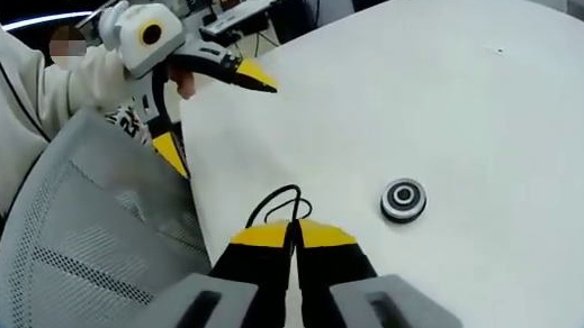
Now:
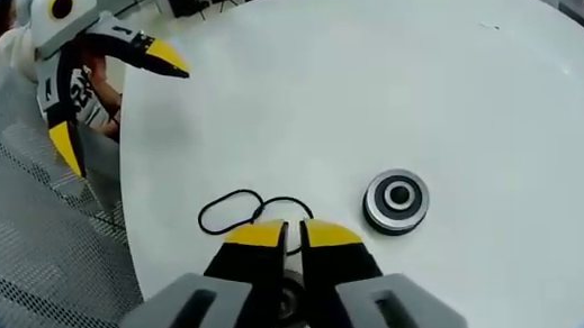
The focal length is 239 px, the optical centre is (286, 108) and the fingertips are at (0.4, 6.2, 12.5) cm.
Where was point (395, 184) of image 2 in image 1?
[401, 188]
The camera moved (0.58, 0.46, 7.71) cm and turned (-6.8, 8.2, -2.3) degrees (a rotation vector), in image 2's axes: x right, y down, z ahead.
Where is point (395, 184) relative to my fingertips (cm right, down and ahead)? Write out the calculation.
Match in image 1: (401, 188)
Lens distortion: too large to triangulate
Depth by eye ≈ 13.2 cm
Right of the camera ≈ 6.8 cm
Down from the camera ≈ 4.7 cm
From the fingertips = (right, down, depth) − fingertips = (6.8, 4.7, 13.2) − (0.4, 6.2, 12.5) = (6.4, -1.5, 0.7) cm
Between the fingers? no
